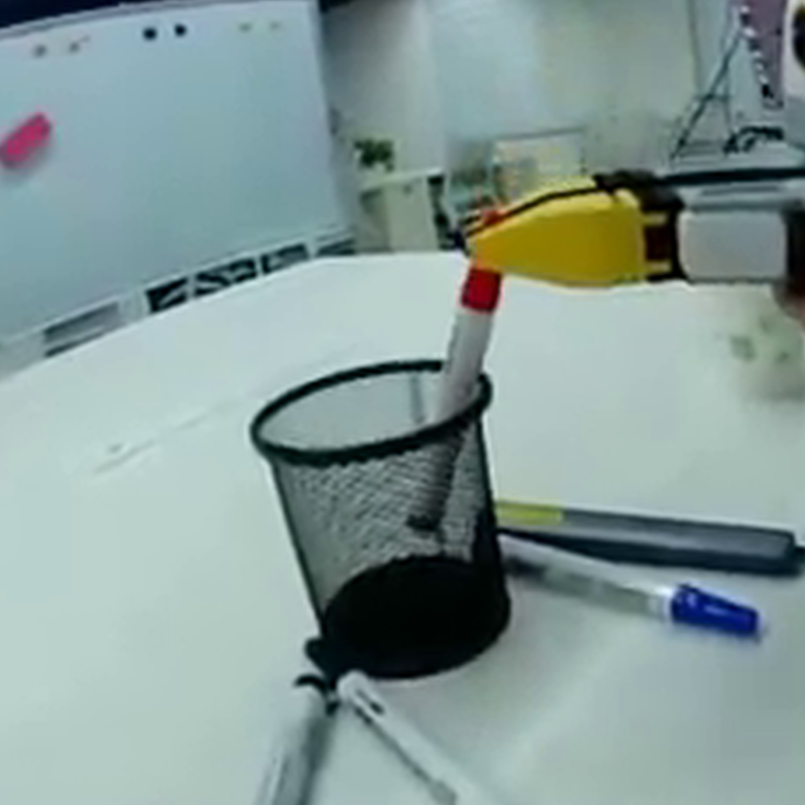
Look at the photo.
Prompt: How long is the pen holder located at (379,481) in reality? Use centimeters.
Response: Best guess, 12.5 centimeters.

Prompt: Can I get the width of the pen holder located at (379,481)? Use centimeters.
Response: It's about 7.3 centimeters across.

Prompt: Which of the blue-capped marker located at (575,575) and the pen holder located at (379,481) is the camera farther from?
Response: Probably the blue-capped marker.

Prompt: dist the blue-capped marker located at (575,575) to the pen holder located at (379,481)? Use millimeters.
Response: About 109 millimeters apart.

